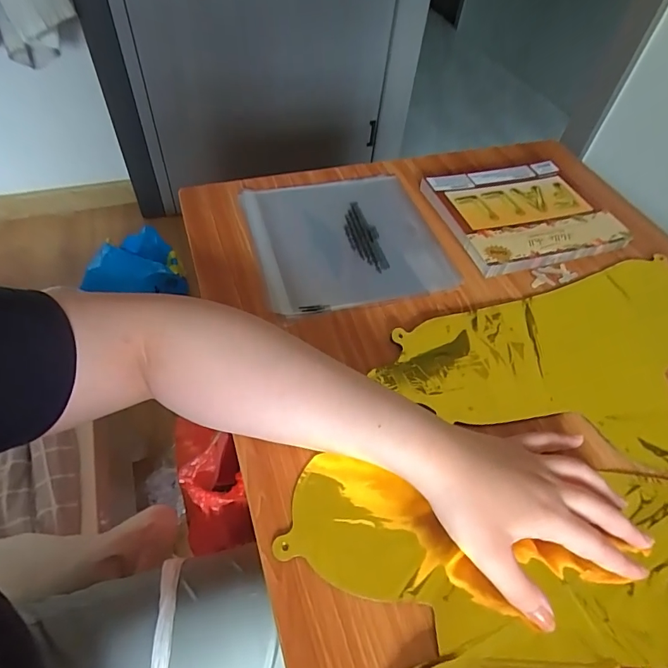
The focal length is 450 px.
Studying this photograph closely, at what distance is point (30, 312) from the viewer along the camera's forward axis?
0.286 meters

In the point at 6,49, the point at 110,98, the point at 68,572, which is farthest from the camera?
the point at 110,98

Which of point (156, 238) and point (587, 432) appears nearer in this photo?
point (587, 432)

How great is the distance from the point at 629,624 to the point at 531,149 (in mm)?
601

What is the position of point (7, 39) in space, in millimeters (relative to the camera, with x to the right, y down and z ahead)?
(-791, -713, 1081)

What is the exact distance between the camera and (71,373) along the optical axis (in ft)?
0.976

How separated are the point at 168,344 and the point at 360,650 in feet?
0.777

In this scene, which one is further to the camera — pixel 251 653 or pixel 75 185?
pixel 75 185

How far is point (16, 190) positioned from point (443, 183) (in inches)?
61.05

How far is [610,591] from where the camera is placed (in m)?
0.300

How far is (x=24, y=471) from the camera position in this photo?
63.4 centimetres

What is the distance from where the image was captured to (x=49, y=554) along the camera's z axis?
0.535 metres

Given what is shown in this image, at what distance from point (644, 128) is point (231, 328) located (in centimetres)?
80.3

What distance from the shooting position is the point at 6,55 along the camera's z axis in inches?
44.83

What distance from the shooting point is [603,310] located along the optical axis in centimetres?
45.3

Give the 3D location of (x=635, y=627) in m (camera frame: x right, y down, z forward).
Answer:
(0.192, 0.187, 0.285)

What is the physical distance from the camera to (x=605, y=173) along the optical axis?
2.698 feet

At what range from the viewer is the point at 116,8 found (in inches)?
49.85

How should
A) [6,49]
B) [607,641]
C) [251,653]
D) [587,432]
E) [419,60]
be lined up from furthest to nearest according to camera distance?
[419,60] > [6,49] > [251,653] > [587,432] > [607,641]

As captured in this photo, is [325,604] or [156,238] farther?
[156,238]

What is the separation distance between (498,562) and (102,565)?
481 millimetres

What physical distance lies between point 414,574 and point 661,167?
2.827 ft

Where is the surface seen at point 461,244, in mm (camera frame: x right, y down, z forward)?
(140, -98, 489)
